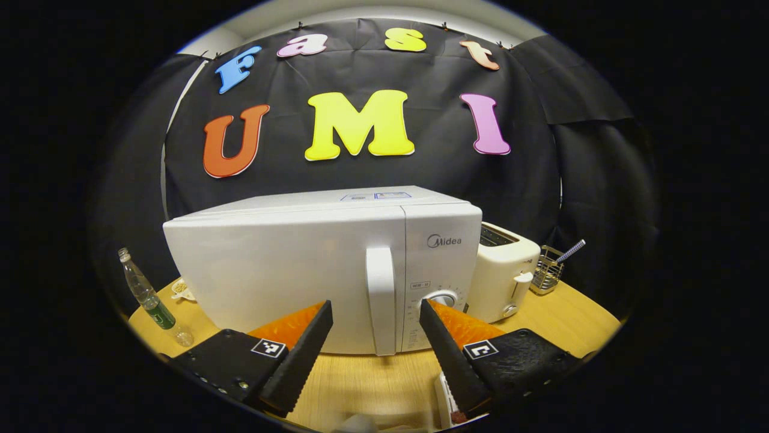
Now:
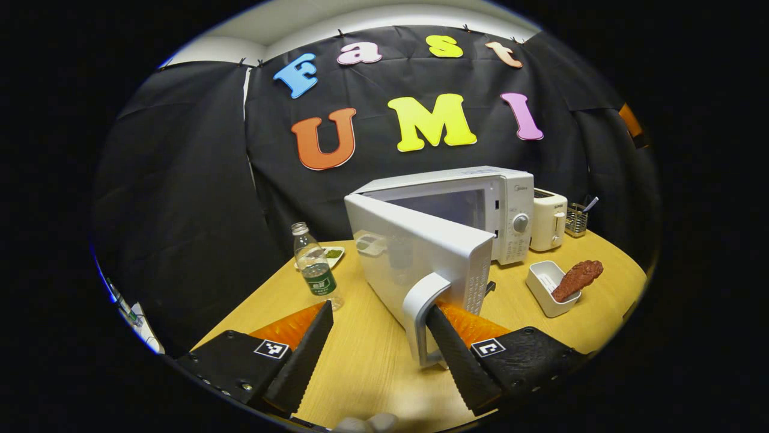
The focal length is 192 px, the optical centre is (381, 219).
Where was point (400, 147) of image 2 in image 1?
[308, 154]
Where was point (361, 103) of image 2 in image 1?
[279, 99]
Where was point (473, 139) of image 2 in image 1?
[409, 149]
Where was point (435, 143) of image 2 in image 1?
[355, 151]
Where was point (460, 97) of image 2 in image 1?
[404, 95]
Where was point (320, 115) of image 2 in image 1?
[234, 113]
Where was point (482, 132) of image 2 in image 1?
[423, 139]
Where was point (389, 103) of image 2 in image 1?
[310, 99]
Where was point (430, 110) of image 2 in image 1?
[358, 109]
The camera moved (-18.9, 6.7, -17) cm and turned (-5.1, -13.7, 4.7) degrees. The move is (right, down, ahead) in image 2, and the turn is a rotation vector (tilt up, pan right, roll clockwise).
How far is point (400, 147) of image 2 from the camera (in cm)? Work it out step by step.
In image 1: (308, 154)
Lens distortion: too large to triangulate
Estimated depth ≈ 71.2 cm
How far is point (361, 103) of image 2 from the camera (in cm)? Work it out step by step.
In image 1: (279, 99)
Lens distortion: too large to triangulate
Estimated depth ≈ 66.8 cm
